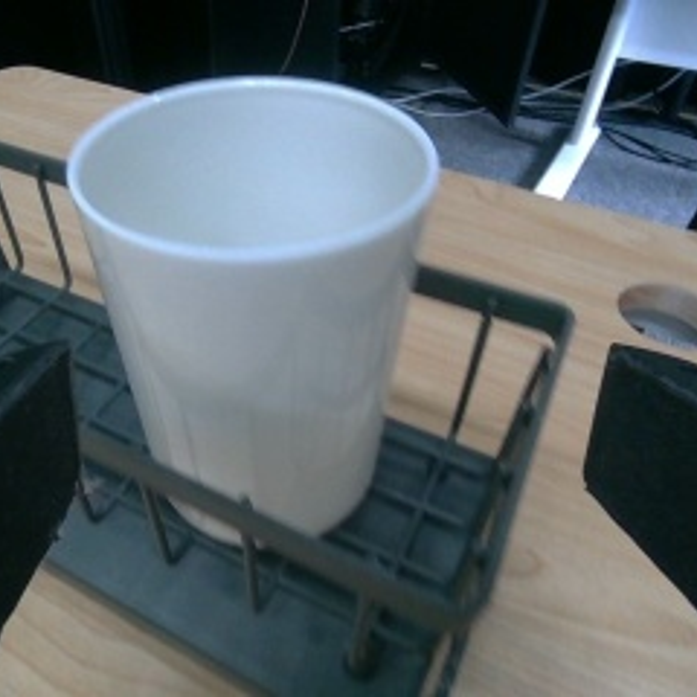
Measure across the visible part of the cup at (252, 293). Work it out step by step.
Physical span: about 6.1 cm
Endpoints: (95, 259), (399, 326)
Span in the image = sqrt((399 - 95)^2 + (326 - 259)^2) = 311 px
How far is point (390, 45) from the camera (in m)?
1.695
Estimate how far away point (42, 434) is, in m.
0.081
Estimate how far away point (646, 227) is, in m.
0.364
